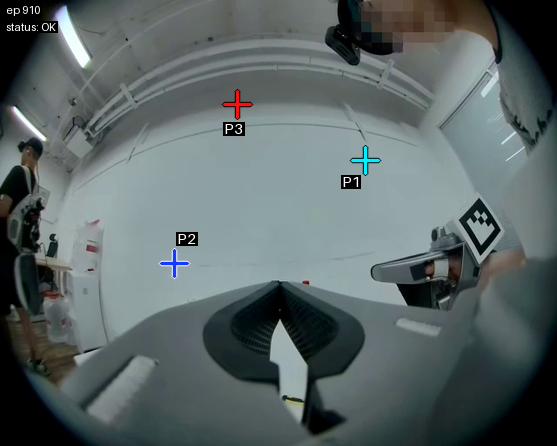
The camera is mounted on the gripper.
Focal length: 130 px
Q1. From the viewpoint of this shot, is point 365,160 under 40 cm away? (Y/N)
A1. N

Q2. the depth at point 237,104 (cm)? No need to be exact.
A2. 109

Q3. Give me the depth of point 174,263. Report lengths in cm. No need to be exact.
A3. 62

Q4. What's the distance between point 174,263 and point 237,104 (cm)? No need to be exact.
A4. 158

